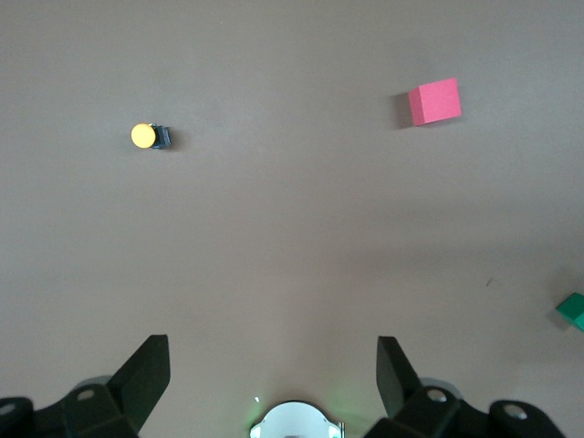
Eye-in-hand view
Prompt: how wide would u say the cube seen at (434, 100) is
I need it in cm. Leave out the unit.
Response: 7.4

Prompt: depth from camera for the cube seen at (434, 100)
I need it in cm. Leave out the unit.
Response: 55.7

